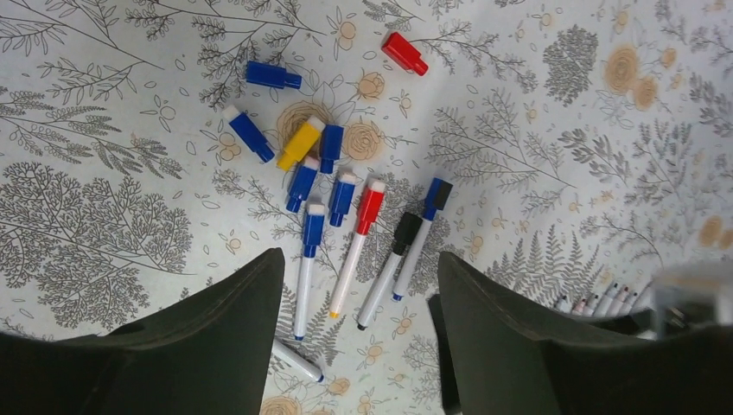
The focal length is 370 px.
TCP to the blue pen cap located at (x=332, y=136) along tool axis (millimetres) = 117
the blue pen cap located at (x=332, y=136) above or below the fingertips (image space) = above
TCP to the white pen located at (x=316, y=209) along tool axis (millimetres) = 87
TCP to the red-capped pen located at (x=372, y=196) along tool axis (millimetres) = 101
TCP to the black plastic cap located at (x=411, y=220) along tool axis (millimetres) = 100
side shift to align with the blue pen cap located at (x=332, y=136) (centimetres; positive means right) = -2.2
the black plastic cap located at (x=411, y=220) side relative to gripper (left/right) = right
